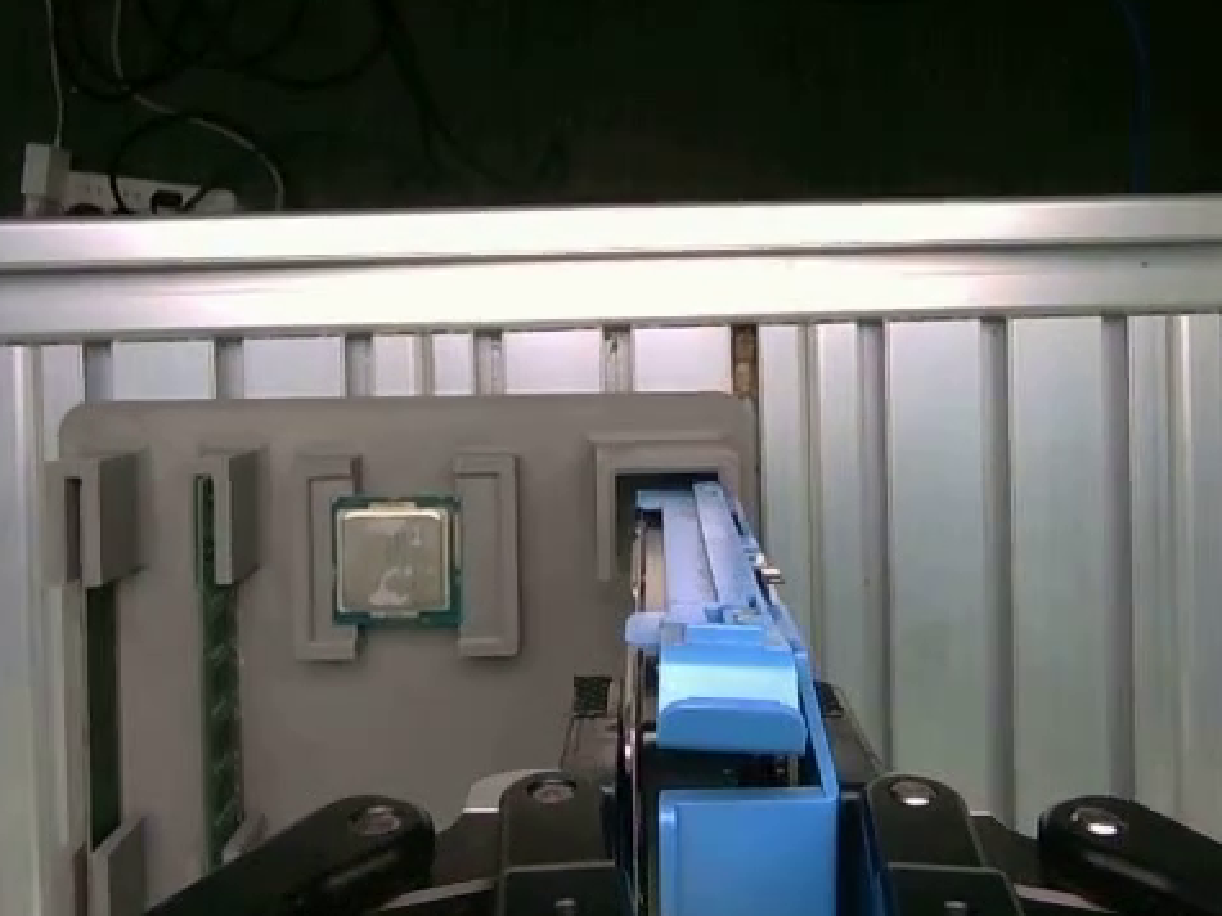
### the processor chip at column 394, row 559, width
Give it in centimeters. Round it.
4 cm

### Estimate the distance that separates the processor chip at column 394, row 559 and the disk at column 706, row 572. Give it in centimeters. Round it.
14 cm

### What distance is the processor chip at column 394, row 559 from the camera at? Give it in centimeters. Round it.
30 cm

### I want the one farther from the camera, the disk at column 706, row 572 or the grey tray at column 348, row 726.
the grey tray

